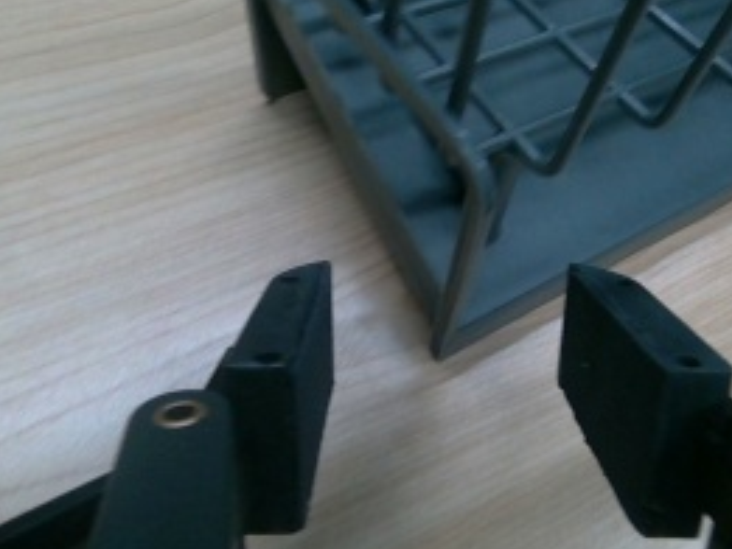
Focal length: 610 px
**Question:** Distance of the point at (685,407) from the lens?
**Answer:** Somewhere near 6.9 centimetres.

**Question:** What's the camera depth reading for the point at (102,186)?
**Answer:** Roughly 16.0 centimetres.

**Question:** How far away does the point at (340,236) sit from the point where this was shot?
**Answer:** Roughly 15.7 centimetres from the viewpoint.

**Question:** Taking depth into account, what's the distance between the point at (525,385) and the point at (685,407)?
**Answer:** About 7.1 centimetres.

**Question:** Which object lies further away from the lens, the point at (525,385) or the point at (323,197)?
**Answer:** The point at (323,197), it's more distant.

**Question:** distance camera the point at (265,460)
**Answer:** Depth: 7.5 centimetres.

